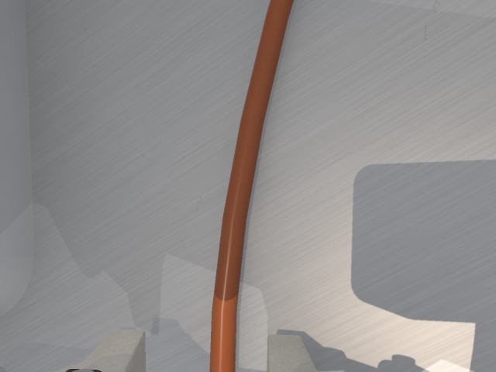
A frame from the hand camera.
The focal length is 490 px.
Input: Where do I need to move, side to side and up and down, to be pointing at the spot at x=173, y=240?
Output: Relative to where the gripper currently aims, the spot at x=173, y=240 lies 1.0 cm to the left and 2.1 cm up.
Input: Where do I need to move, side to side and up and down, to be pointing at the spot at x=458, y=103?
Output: Relative to where the gripper currently aims, the spot at x=458, y=103 lies 5.4 cm to the right and 5.6 cm up.
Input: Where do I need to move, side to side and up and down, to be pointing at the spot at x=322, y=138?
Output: Relative to where the gripper currently aims, the spot at x=322, y=138 lies 2.6 cm to the right and 4.8 cm up.
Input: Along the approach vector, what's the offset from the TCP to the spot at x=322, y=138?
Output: The forward offset of the spot at x=322, y=138 from the gripper's fingertips along the gripper's axis is 1.8 cm.
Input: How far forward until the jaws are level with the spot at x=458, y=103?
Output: Along where the gripper points, the separation between its tips and the spot at x=458, y=103 is 1.0 cm.
